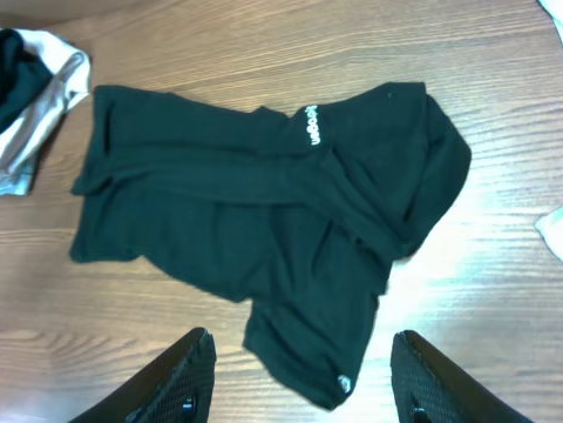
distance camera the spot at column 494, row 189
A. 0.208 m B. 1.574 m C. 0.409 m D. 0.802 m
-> C.
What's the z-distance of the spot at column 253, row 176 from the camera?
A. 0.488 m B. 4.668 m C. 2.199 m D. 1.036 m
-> A.
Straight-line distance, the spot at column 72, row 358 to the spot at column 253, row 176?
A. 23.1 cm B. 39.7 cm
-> B.
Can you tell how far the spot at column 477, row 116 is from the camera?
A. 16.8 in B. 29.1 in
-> A.
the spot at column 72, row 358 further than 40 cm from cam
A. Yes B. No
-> A.
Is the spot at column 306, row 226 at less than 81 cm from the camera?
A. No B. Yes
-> B.
